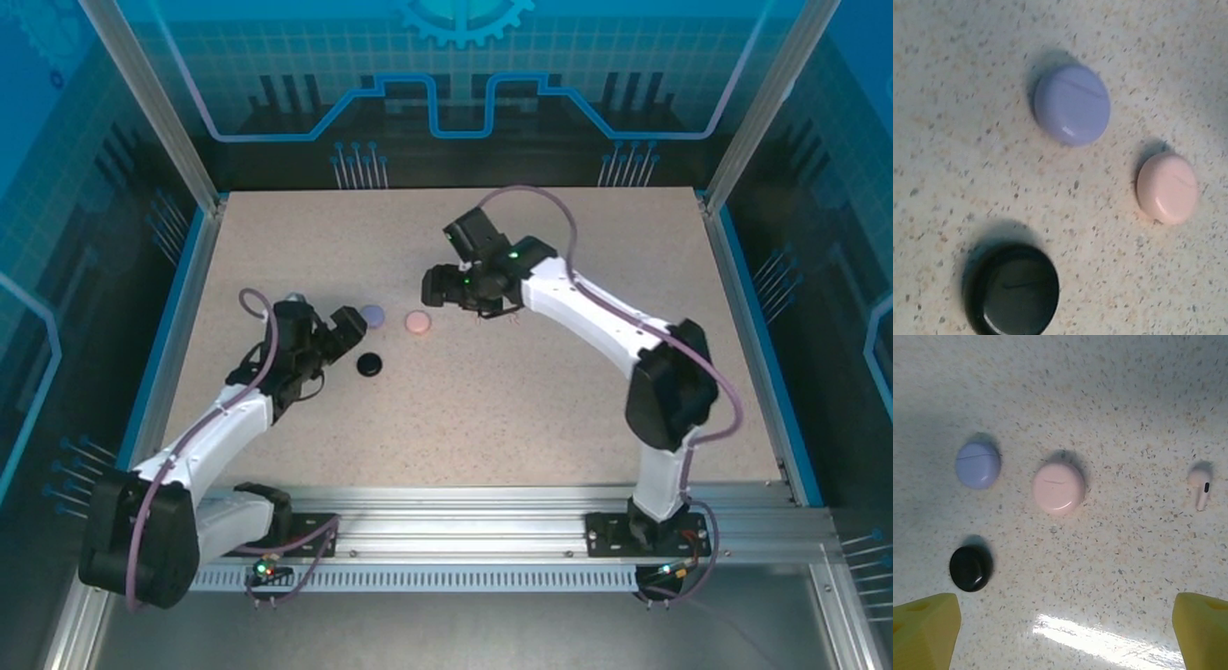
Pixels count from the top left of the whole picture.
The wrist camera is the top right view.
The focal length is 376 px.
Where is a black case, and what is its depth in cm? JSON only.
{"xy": [1011, 280], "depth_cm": 17.7}
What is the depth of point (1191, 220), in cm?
28.5
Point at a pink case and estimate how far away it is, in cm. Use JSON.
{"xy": [1167, 188], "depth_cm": 24.7}
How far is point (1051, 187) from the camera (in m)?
0.220
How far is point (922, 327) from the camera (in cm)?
17.0
